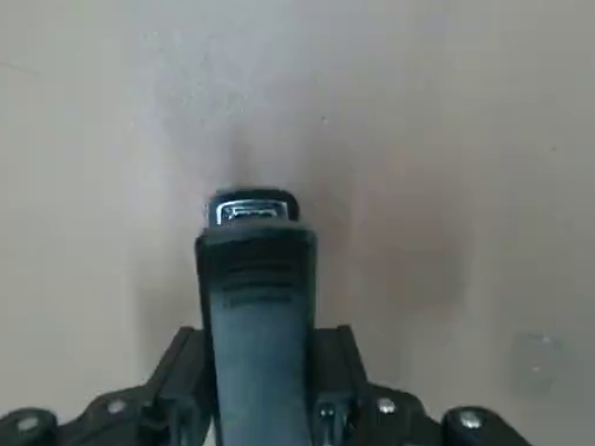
camera range to the surface at x=425, y=103:
8 inches
the surface at x=510, y=443 depth value:
4 inches
estimated depth of the surface at x=523, y=289:
8 inches
the surface at x=485, y=89 camera distance:
8 inches
lens-to-surface at x=54, y=334 distance:
8 inches
the surface at x=222, y=50 depth value:
7 inches
depth reading for the surface at x=359, y=280:
8 inches
real distance the surface at x=359, y=280 to the surface at x=222, y=50:
5 inches
